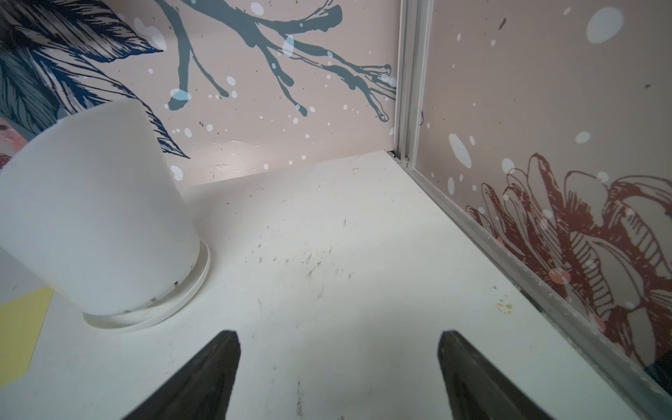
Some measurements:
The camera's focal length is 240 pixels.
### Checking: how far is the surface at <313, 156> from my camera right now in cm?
About 51.6 centimetres

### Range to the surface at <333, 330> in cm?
About 21.6 centimetres

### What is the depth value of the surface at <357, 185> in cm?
About 40.5 centimetres

